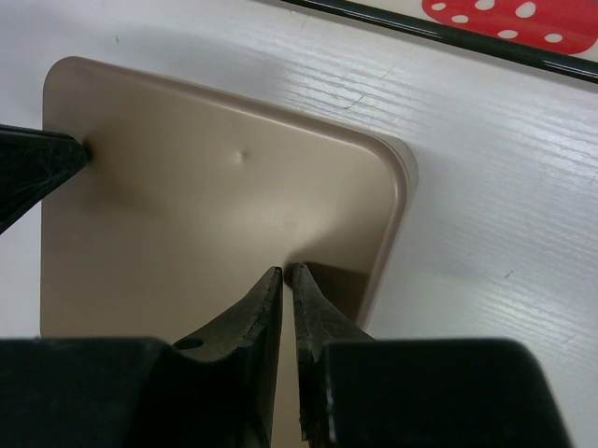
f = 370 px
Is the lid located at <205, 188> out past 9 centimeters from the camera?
yes
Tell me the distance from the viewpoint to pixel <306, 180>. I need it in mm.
Its depth is about 140 millimeters.
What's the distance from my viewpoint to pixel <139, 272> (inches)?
Its depth is about 7.1 inches.
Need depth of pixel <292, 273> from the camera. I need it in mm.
Looks like 149 millimeters.
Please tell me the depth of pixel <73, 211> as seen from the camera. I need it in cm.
Close to 18.8 centimeters.
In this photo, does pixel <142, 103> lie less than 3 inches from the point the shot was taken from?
no
